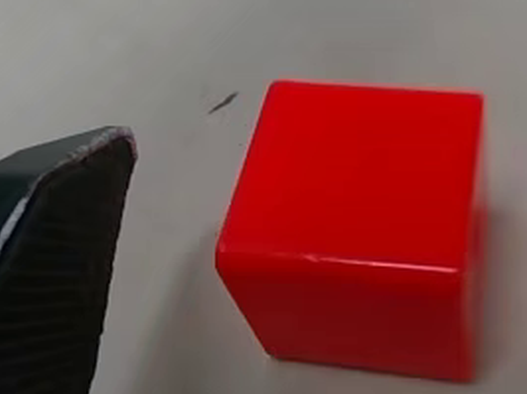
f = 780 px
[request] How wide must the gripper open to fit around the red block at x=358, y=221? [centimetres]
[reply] Roughly 3.0 cm.
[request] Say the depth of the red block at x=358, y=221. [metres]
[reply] Roughly 0.090 m.
